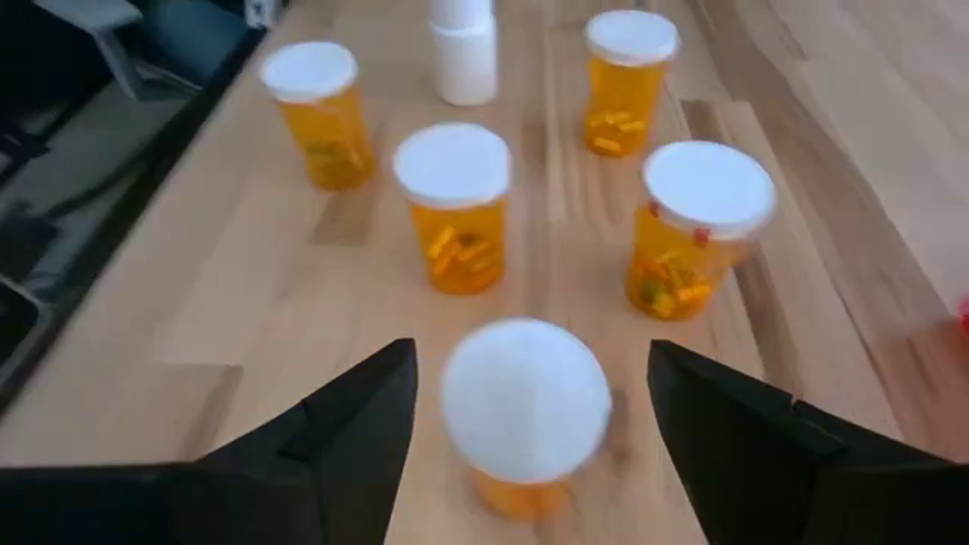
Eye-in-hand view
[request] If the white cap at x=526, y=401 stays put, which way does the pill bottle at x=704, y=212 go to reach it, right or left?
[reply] left
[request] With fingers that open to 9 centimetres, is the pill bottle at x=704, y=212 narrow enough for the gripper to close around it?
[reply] yep
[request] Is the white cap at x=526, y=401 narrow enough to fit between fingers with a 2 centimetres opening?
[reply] nope
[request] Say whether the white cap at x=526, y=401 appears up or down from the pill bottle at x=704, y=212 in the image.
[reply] down
